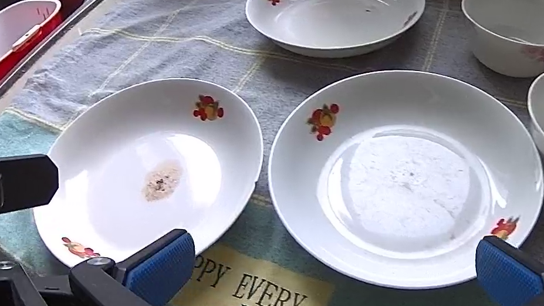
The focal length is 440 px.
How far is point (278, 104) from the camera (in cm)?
36.6
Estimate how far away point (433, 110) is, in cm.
33.0
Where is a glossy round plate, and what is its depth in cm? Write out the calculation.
Position in the image: (392, 171)
Edges: (269, 179), (543, 179)
Apparent size = 543 - 269 = 274 px
Physical size ~ 17.6 cm
Distance from the camera = focal length * physical size / apparent size = 440 * 17.6 / 274 = 28.3 cm
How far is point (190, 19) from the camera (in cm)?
47.9
